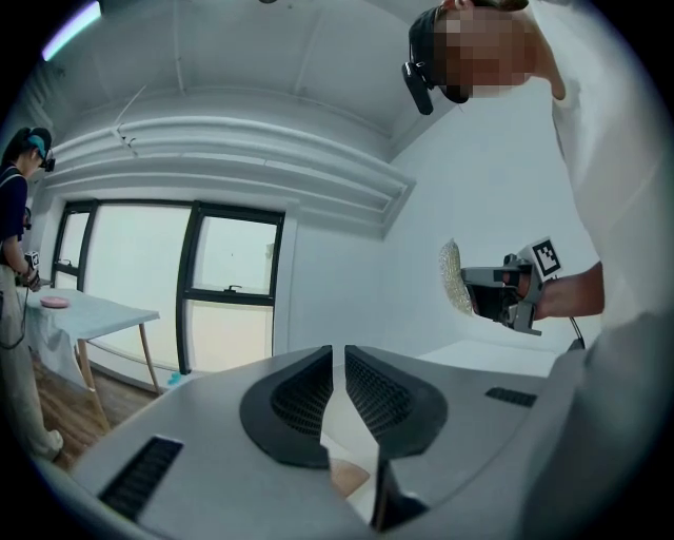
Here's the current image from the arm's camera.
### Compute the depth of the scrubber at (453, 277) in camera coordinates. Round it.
roughly 23 cm

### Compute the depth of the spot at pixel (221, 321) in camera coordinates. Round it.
roughly 128 cm

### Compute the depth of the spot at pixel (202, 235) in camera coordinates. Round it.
roughly 126 cm

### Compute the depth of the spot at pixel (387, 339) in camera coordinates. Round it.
roughly 146 cm

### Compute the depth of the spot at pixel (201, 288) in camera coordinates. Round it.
roughly 122 cm

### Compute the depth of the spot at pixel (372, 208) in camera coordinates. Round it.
roughly 168 cm

